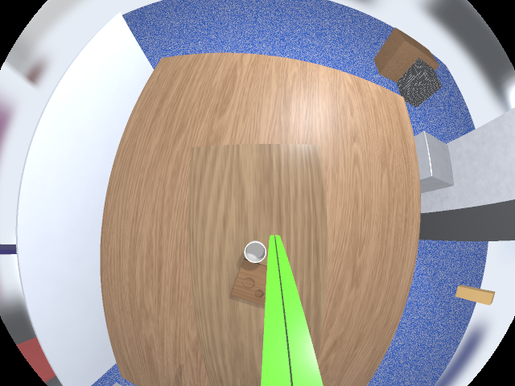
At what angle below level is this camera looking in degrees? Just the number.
81
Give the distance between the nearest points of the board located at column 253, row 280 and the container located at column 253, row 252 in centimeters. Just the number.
0.5
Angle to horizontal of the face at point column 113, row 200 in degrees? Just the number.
0
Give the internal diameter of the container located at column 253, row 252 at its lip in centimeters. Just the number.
3.7
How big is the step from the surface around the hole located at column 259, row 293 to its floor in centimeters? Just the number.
0.7
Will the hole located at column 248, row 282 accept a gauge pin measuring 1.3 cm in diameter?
Yes
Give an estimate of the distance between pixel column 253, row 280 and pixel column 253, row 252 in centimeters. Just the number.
6.1
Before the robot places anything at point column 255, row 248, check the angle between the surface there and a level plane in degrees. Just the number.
0
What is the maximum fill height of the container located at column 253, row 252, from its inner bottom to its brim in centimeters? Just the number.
2.4
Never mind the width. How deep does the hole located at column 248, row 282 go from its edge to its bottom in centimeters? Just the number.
0.5
